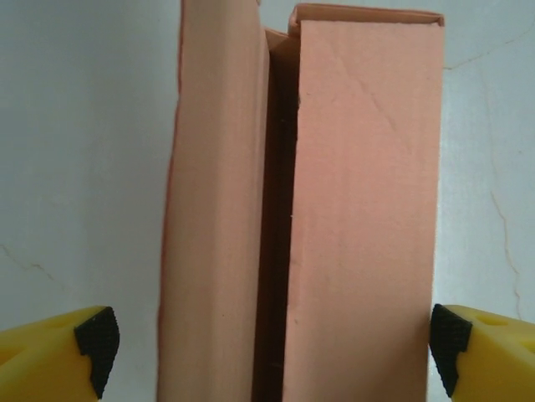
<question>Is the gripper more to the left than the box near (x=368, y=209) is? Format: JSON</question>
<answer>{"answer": true}</answer>
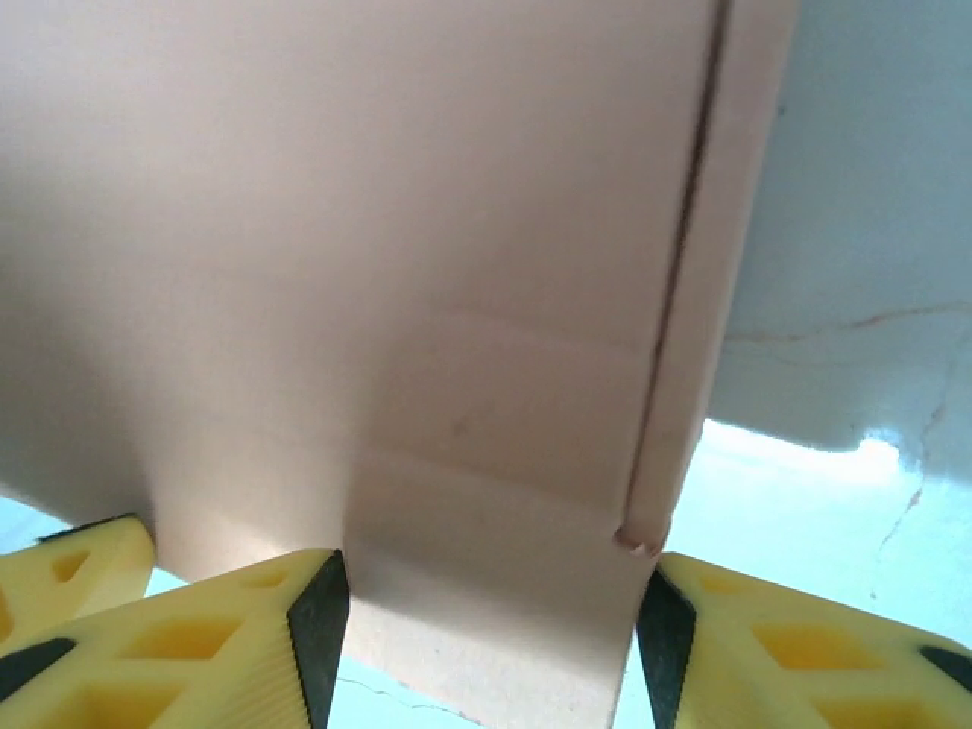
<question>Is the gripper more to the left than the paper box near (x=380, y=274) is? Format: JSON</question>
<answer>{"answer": false}</answer>
